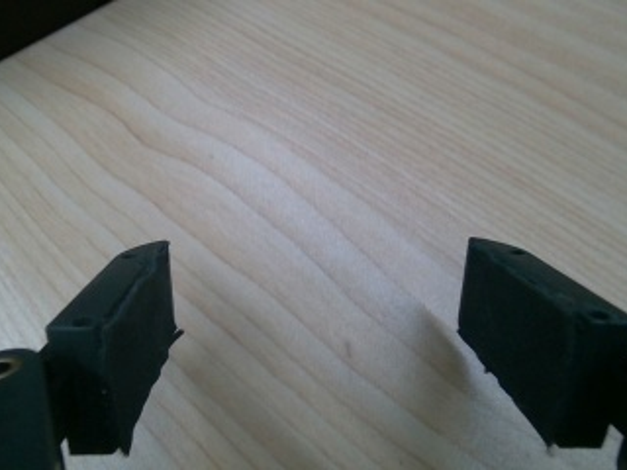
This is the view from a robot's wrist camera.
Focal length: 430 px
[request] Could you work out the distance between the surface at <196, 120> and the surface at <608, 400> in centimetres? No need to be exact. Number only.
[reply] 13
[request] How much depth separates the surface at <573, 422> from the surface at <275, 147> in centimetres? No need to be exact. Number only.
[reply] 8
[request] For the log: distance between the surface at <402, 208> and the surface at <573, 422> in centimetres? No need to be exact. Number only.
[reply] 7
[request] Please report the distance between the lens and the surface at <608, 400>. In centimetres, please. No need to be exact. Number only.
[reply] 7
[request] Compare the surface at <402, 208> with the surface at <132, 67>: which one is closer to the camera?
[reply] surface at <402, 208>
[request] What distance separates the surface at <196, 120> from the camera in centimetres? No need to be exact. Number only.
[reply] 15
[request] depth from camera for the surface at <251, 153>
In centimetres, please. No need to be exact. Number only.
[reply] 14
